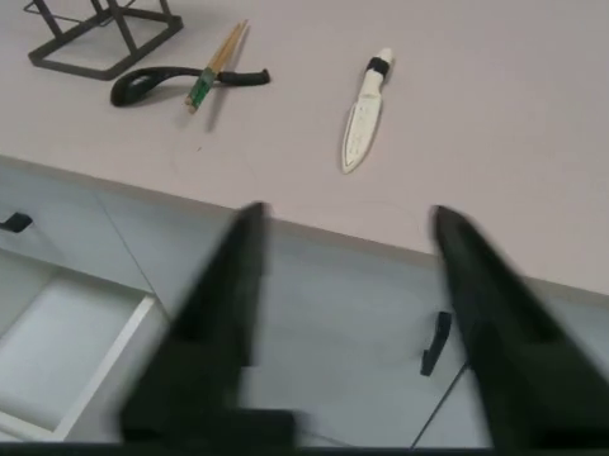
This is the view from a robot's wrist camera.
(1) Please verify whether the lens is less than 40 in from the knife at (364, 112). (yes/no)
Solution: Yes
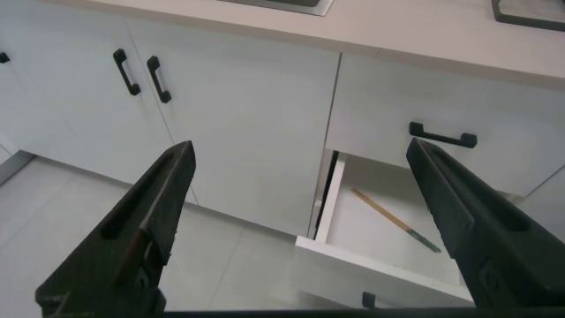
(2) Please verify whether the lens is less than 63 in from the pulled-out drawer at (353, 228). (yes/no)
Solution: Yes
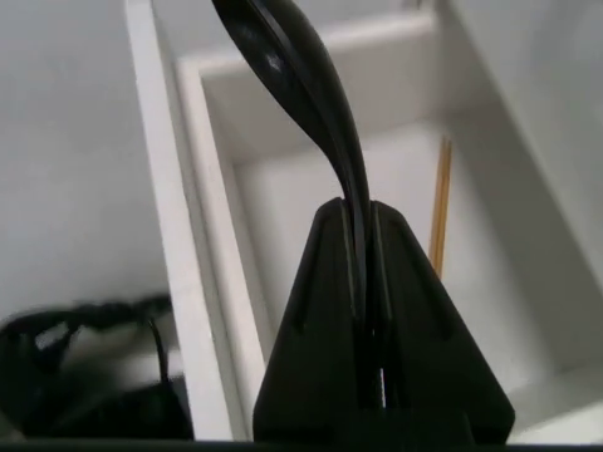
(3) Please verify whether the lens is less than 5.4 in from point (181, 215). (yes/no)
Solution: No
